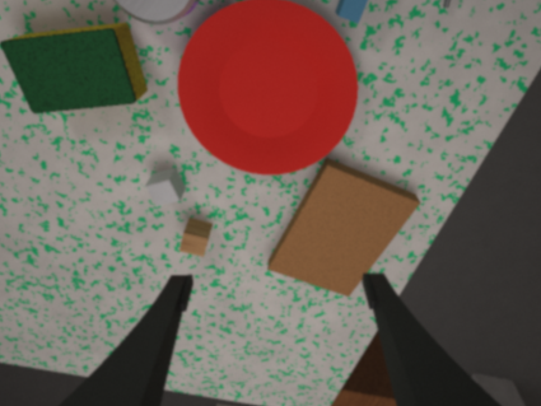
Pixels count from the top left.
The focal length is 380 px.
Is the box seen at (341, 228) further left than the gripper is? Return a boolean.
False

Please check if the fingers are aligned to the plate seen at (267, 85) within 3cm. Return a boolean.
True

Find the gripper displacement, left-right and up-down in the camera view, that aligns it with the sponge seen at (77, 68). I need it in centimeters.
Left by 18.7cm, up by 3.7cm.

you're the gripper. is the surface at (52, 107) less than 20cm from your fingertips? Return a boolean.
False

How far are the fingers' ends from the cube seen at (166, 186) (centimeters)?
About 30.2cm.

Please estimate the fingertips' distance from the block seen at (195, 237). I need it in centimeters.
About 32.5cm.

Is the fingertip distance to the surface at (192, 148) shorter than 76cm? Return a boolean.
True

